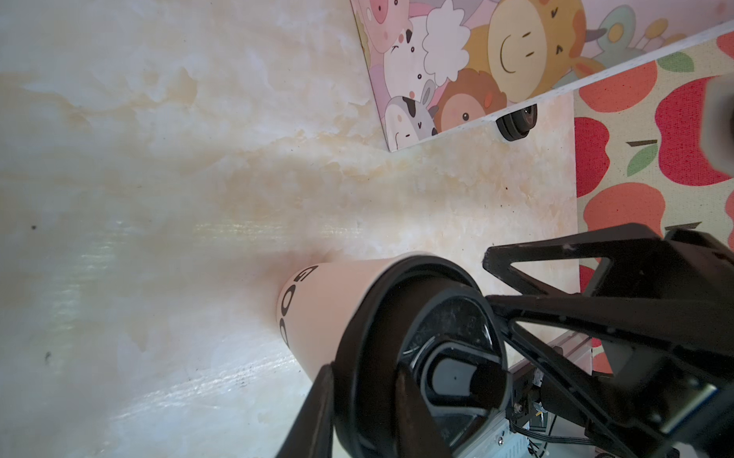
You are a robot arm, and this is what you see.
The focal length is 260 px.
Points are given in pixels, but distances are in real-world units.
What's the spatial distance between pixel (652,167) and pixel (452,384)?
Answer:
Around 73.4cm, point to point.
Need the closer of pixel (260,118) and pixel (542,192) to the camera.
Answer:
Pixel (260,118) is nearer the lens.
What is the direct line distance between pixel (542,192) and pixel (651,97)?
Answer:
Straight line: 34.1cm.
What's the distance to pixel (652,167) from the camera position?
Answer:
55.5cm or so.
